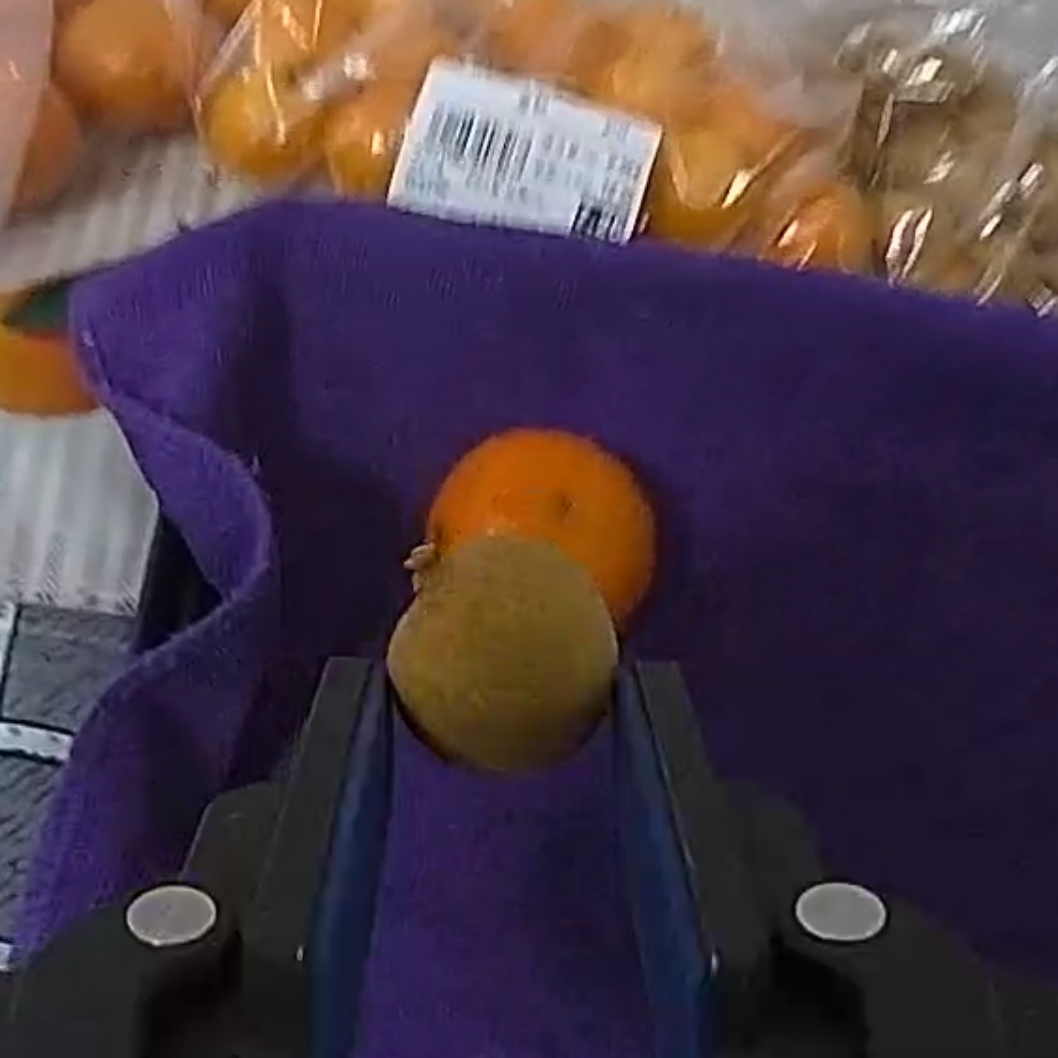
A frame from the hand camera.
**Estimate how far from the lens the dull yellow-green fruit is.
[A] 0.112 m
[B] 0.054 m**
A

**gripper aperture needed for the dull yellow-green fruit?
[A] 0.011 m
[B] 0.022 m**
B

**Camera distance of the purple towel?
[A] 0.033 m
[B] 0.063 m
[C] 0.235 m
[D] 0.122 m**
C

